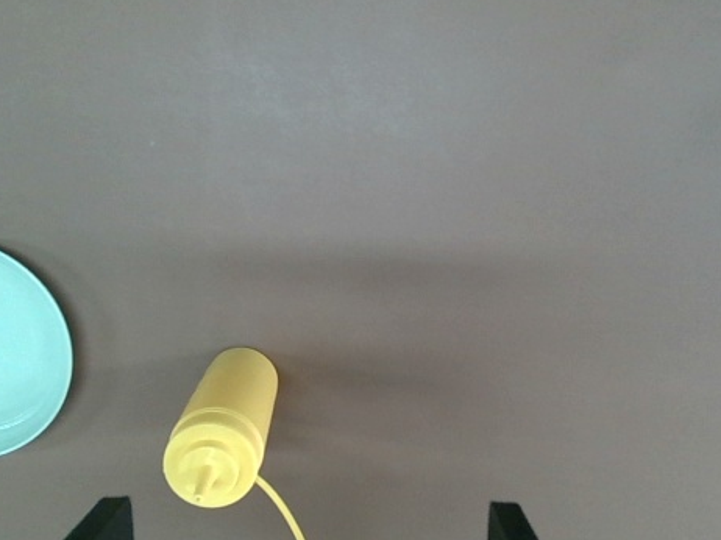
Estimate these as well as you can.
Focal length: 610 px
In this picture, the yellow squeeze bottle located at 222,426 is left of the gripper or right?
left

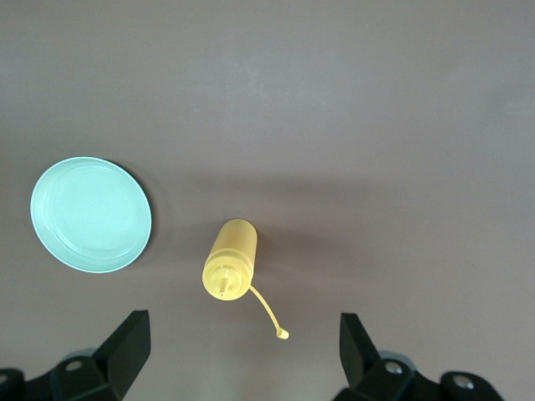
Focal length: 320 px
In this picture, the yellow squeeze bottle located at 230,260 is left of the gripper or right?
left

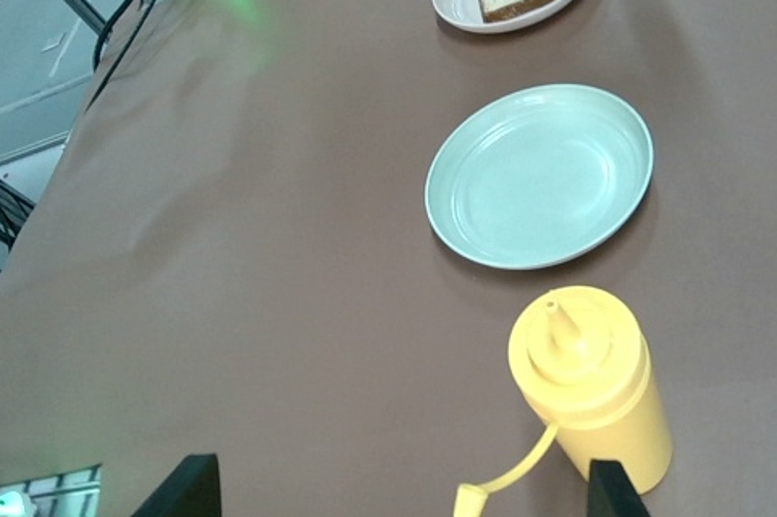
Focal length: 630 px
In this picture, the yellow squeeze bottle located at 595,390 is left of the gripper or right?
right

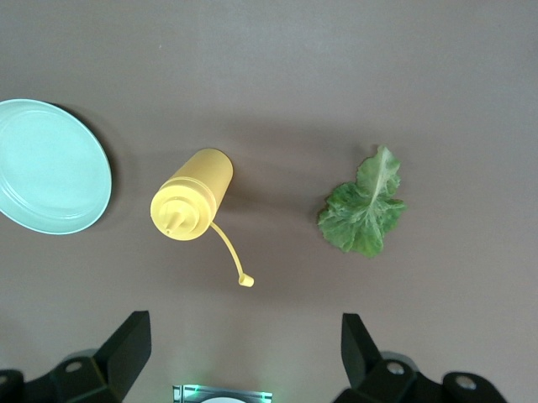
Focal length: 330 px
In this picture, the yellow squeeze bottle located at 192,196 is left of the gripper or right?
left

